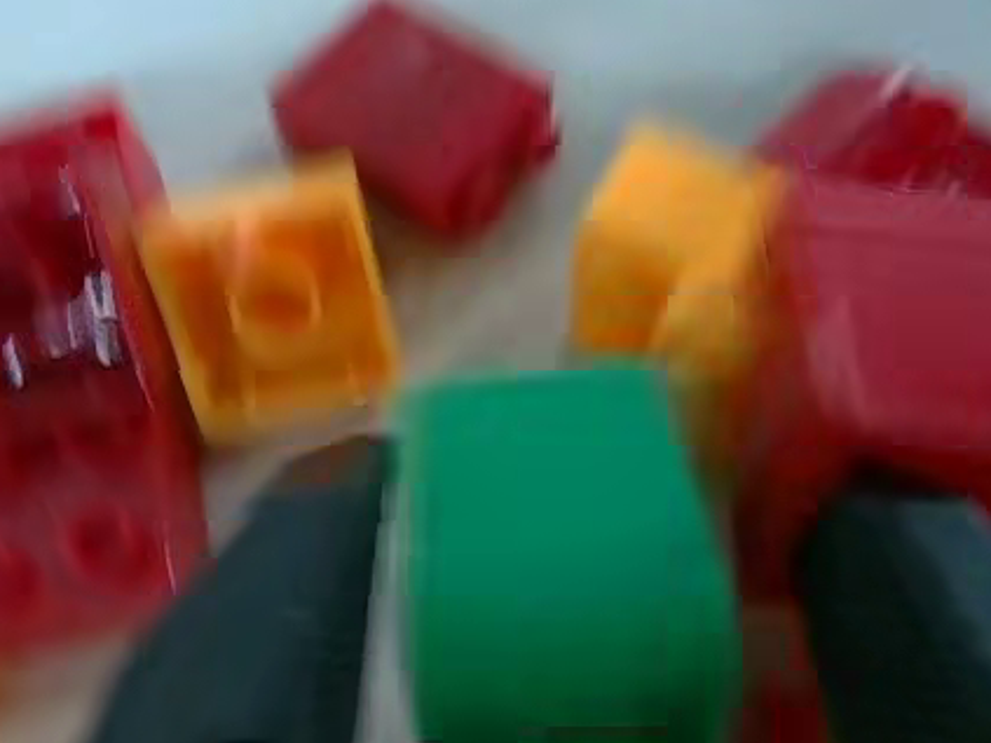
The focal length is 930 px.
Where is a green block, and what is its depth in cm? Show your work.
Position in the image: (572, 631)
Edge pixels: (405, 594), (724, 564)
Size in the image = √((724 - 405)² + (594 - 564)²) = 320 px
True size ≈ 2.9 cm
Distance = focal length × true size / size in the image = 930 × 2.9 / 320 = 8.4 cm
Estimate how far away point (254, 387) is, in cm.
13.1
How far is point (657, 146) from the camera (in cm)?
12.3
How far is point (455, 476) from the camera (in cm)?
9.5
